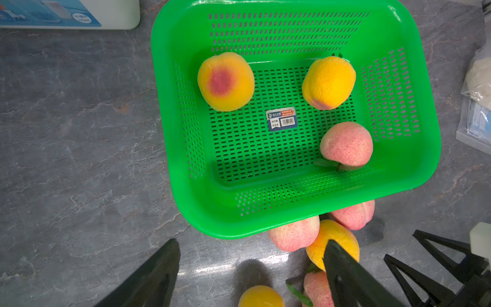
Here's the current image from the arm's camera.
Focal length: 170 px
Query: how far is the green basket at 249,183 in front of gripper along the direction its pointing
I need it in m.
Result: Approx. 0.168 m
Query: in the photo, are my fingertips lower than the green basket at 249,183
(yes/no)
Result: Yes
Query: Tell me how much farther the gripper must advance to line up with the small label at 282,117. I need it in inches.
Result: Approx. 9.2 in
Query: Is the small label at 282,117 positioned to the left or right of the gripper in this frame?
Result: Right
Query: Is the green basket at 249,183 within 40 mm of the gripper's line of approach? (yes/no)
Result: No
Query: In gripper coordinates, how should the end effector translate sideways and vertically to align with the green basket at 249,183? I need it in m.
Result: Right 0.002 m, down 0.084 m
